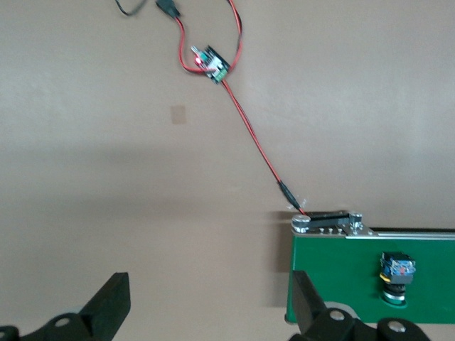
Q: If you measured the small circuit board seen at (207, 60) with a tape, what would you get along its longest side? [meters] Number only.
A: 0.066
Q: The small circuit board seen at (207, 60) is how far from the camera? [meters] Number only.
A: 0.425
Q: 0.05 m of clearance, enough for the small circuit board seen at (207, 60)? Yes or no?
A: yes
